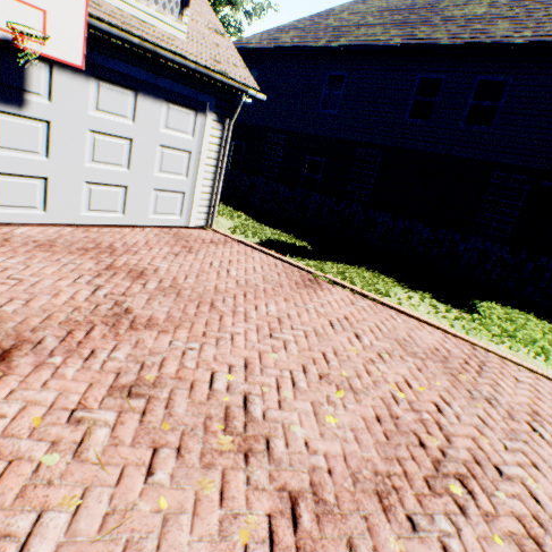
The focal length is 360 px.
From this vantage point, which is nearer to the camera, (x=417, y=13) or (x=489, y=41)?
(x=489, y=41)

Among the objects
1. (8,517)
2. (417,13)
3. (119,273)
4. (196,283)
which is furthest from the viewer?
(417,13)

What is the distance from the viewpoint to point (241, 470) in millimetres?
2592

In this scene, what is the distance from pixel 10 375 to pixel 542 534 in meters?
4.28

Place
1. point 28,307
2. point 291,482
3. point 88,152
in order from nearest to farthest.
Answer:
1. point 291,482
2. point 28,307
3. point 88,152

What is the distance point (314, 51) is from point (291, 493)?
1711 centimetres

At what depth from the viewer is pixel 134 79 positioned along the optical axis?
6.70 meters

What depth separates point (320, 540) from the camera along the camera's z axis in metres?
2.26

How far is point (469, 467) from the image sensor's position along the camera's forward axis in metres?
3.28

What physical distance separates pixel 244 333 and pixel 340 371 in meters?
1.24

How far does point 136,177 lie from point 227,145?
95.3 inches

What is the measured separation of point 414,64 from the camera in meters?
13.4

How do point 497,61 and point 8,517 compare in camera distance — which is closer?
point 8,517

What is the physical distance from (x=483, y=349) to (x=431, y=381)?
6.96ft

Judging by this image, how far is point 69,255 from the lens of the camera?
5.50 metres

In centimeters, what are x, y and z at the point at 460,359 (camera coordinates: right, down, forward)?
(272, 124, 548)

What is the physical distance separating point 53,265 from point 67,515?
12.8 ft

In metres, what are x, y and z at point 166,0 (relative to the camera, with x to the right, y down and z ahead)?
(-2.34, -5.81, 7.53)

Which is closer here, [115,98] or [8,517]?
[8,517]

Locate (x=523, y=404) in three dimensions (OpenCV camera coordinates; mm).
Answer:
(3098, 1611, 4691)

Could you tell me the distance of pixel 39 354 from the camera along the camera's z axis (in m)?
3.20

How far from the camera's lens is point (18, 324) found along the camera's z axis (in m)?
3.53

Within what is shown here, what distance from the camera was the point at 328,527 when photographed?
236 centimetres
